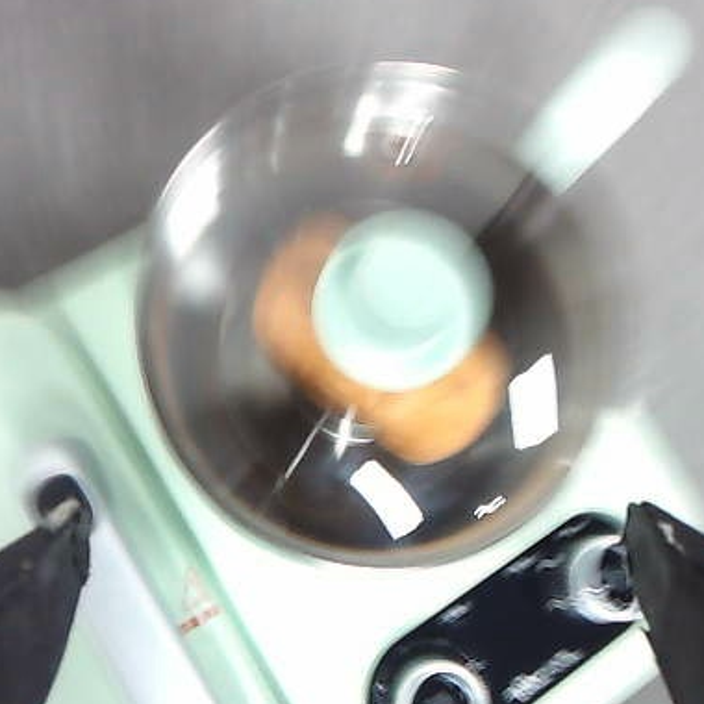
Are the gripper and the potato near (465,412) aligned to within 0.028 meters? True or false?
False.

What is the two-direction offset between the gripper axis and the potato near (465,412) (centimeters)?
Right: 3.5 centimeters, down: 5.3 centimeters.

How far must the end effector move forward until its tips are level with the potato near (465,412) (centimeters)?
14.8 centimeters.

